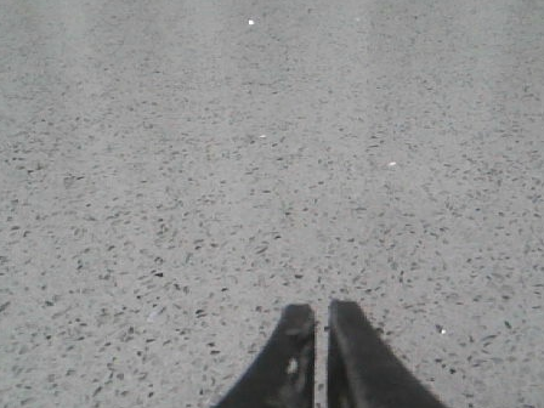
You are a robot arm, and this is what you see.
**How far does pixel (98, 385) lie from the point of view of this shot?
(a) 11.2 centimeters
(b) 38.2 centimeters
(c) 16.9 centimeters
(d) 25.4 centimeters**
c

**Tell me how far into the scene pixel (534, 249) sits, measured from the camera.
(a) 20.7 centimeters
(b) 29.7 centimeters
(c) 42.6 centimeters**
a

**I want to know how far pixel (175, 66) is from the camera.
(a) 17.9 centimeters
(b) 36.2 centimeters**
b

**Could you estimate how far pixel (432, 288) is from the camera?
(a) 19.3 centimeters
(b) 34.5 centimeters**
a

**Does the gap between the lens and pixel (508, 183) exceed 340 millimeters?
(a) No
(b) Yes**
a

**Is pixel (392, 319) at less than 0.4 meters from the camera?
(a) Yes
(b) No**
a

